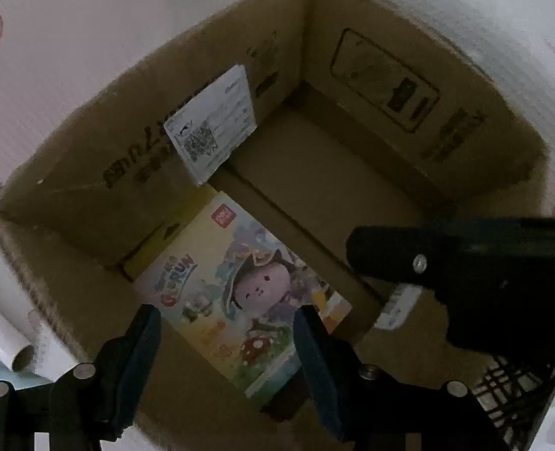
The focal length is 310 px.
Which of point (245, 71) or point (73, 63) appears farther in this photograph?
point (73, 63)

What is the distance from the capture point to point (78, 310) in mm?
118

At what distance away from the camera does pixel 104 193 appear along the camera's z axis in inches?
6.89

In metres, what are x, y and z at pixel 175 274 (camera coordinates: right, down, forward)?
(-0.092, 0.045, 0.268)

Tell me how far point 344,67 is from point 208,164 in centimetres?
15.5

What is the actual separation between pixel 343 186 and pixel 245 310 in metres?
0.172

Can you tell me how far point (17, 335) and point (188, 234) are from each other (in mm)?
224

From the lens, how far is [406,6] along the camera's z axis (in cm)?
19.3

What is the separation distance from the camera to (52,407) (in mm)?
52

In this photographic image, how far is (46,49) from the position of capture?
0.255 metres

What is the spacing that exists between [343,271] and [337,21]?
236 millimetres

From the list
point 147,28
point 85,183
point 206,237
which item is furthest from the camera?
point 147,28

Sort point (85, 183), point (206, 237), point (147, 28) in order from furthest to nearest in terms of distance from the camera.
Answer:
point (147, 28) → point (206, 237) → point (85, 183)

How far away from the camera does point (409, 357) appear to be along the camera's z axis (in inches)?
6.68

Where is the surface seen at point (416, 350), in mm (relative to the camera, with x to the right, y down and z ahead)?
(89, 75, 168)

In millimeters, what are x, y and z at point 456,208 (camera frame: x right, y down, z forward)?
(184, -18, 279)

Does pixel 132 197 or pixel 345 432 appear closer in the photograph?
pixel 345 432

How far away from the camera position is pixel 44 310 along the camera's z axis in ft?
0.328

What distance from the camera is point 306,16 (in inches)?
9.13

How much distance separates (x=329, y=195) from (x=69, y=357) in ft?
1.079

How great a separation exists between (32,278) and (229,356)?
0.612ft

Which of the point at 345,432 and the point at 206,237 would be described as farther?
the point at 206,237

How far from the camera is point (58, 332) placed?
0.099 meters
